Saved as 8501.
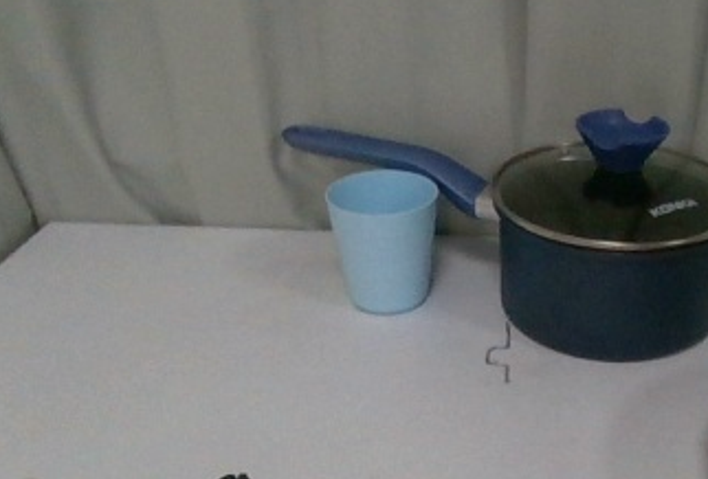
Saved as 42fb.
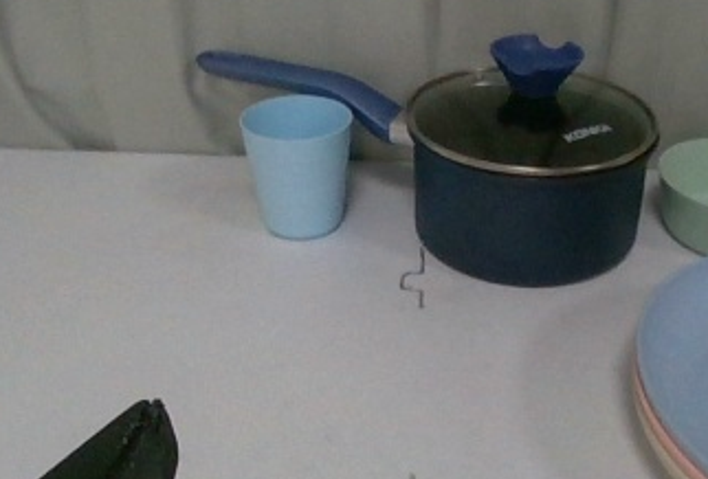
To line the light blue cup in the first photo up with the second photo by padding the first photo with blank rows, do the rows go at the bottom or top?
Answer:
Bottom.
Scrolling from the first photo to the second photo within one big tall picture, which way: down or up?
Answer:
Down.
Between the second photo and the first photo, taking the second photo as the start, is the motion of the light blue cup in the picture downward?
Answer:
Yes.
